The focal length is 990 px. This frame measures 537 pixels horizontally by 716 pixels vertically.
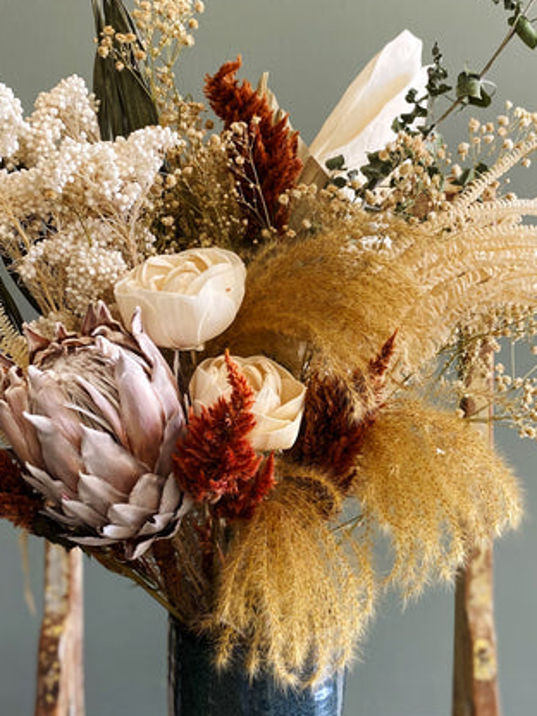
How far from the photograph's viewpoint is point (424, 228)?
573 mm

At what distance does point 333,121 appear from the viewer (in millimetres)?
649

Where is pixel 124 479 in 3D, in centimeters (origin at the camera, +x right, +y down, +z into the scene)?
(-8, 6, 53)

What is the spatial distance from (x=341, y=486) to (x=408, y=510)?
0.05 m

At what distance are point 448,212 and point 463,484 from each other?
0.16m

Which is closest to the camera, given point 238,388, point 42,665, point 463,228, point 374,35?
point 238,388

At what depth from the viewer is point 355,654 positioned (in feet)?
2.12

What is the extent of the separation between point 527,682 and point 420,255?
917 millimetres

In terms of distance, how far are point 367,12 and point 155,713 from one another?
92 centimetres

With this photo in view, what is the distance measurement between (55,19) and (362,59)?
14.0 inches

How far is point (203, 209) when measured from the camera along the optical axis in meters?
0.64

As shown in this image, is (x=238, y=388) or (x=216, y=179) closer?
(x=238, y=388)

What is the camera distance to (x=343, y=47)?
1.15m

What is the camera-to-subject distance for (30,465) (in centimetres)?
52

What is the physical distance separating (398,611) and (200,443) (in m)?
0.85

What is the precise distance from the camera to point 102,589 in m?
1.28

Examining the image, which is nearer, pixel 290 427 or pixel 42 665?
pixel 290 427

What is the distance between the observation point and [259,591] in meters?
0.57

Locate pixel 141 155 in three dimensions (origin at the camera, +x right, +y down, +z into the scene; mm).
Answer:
(-73, -116, 574)

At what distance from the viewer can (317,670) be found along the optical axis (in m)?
0.63

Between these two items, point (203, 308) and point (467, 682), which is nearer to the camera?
point (203, 308)

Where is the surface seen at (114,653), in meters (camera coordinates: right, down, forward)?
(-0.20, 0.39, 1.30)

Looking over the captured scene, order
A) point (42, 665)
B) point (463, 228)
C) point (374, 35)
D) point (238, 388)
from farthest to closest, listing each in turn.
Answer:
point (374, 35) → point (42, 665) → point (463, 228) → point (238, 388)
